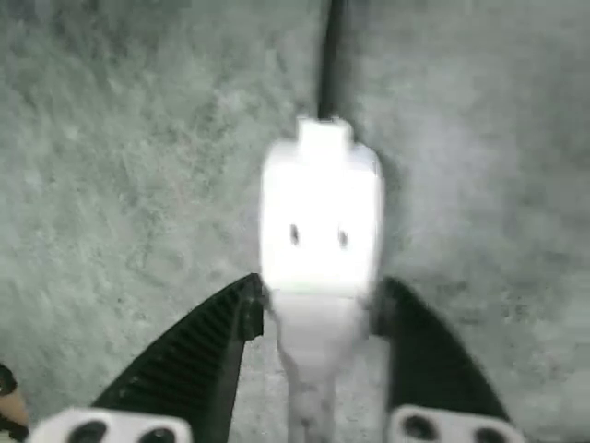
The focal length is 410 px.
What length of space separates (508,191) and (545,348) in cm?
6.0

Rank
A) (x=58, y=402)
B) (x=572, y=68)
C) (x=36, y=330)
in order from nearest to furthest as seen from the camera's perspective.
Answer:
(x=572, y=68), (x=36, y=330), (x=58, y=402)

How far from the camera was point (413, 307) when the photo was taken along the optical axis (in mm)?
113

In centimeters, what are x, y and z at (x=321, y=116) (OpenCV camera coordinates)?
(0.5, -2.7, 10.6)

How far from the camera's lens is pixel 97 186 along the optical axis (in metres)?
0.13

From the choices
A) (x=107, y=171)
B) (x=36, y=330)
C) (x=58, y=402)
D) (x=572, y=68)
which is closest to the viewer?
(x=572, y=68)

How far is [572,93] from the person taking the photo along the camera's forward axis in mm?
98

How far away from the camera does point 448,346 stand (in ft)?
0.32

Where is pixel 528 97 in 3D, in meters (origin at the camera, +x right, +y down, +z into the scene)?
(0.054, -0.030, 0.100)

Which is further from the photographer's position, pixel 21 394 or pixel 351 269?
pixel 21 394

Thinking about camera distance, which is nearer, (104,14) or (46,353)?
(104,14)

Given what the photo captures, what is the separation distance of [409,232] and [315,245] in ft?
0.11

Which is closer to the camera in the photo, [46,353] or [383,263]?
[383,263]

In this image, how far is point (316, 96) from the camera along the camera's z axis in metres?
0.11

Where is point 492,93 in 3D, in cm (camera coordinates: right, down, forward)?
(4.6, -3.1, 10.1)

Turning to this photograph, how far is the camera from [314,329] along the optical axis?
0.367 ft

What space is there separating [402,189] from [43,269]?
0.419ft

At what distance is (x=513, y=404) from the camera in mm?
151

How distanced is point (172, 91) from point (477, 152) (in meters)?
0.08

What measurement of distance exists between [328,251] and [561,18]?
0.07 metres

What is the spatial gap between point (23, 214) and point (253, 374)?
3.90 inches

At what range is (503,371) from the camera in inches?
5.66

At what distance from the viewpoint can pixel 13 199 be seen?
0.14 metres
